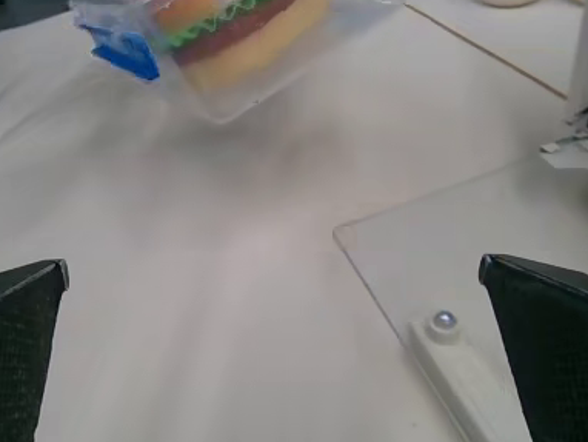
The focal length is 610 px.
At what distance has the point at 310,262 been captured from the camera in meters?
0.316

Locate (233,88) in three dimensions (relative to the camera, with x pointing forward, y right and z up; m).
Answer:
(0.292, -0.029, 0.064)

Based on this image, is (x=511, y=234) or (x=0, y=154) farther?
(x=0, y=154)

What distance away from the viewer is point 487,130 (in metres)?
0.371

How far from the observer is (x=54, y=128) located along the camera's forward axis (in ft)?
1.546

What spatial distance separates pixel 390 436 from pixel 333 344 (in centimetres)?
5.1

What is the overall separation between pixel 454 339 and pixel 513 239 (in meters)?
0.075

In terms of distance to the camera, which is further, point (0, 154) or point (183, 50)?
point (0, 154)

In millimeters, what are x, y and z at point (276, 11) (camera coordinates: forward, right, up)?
(283, -8, 98)

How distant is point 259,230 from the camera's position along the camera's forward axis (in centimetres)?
34.1

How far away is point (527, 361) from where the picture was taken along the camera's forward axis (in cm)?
9.0

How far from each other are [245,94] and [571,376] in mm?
239

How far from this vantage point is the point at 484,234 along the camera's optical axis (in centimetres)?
30.7

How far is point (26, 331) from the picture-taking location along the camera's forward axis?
0.081 metres

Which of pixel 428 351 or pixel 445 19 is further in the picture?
pixel 445 19

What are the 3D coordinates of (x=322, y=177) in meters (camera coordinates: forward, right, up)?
(0.366, 0.016, 0.026)

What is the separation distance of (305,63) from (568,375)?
244 mm

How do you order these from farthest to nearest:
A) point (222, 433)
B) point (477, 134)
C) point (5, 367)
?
point (477, 134) → point (222, 433) → point (5, 367)

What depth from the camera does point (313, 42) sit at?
29.8 cm

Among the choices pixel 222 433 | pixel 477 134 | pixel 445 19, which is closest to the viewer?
pixel 222 433

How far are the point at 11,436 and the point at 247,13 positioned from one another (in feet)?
0.774

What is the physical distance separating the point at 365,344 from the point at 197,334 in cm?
8.1

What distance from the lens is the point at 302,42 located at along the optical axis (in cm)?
29.6
